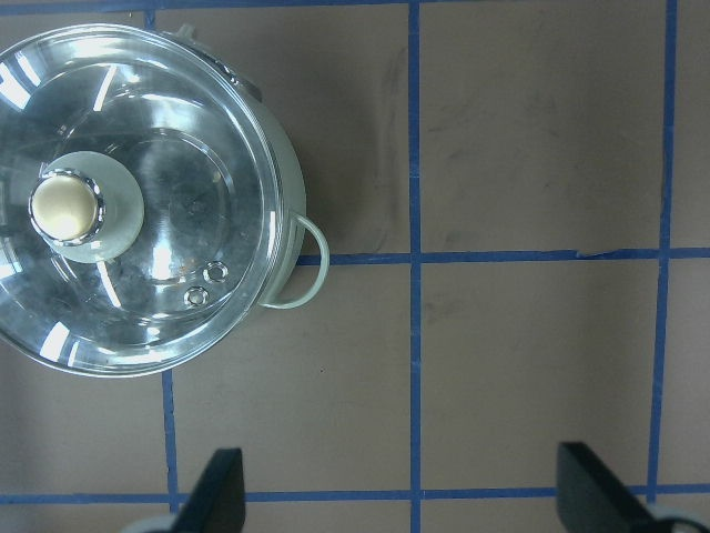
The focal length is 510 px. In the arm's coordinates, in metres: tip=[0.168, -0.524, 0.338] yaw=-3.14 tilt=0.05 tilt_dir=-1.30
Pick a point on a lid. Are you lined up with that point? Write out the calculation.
Lid: at (141, 211)
Where the gripper would land: (375, 310)
Error right in the picture ~ -0.152 m
Error up in the picture ~ 0.088 m
Picture right, in the arm's axes = (cos(yaw), sin(yaw)) = (cos(-3.14), sin(-3.14)) = (-1.000, -0.002)
Picture up, in the arm's axes = (-sin(yaw), cos(yaw)) = (0.002, -1.000)
Move = error right * picture right + error up * picture up = -0.152 * (-1.000, -0.002) + 0.088 * (0.002, -1.000) = (0.152, -0.088) m
Target = tip + move = (0.168, -0.524) + (0.152, -0.088) = (0.320, -0.612) m
Length of the move = sqrt(0.152**2 + (-0.088)**2) = 0.176 m
Lined up (within 0.02 m)? 0.176 >= 0.02, so no
